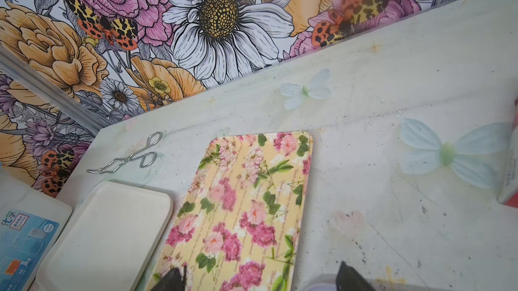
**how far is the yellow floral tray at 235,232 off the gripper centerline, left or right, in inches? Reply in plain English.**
The TCP must translate sideways to align with the yellow floral tray at 235,232, by 1.6 in to the left.

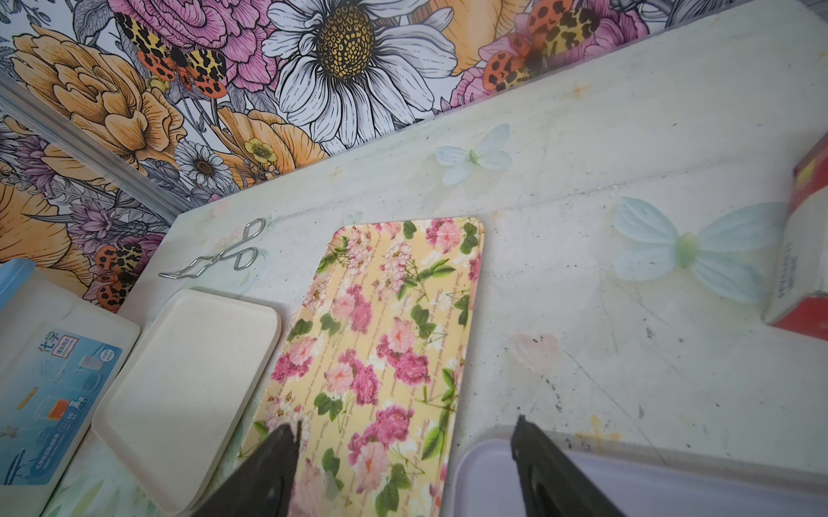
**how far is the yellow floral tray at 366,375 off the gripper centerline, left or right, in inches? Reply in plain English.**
The TCP must translate sideways to align with the yellow floral tray at 366,375, by 1.6 in to the left.

